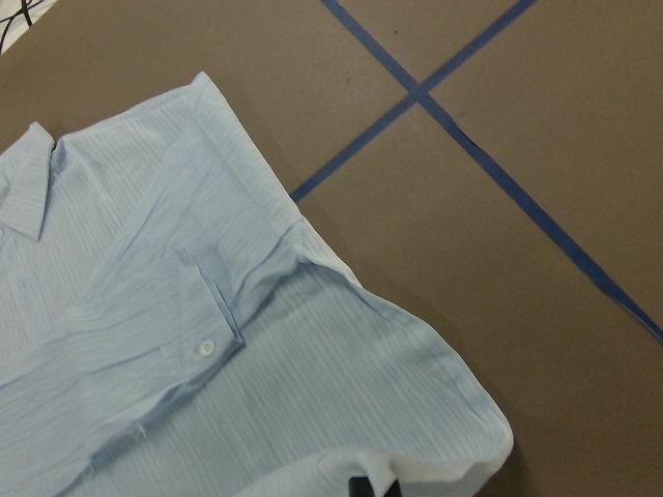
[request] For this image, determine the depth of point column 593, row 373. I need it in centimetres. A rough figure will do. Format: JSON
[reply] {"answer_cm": 29}
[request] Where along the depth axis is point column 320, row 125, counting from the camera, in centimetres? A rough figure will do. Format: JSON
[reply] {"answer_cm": 40}
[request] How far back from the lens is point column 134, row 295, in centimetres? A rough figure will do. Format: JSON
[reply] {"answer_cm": 41}
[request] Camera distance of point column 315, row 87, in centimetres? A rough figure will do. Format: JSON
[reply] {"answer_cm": 41}
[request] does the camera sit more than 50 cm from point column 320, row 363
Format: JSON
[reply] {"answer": false}
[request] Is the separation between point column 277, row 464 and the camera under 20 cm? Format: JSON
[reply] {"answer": false}
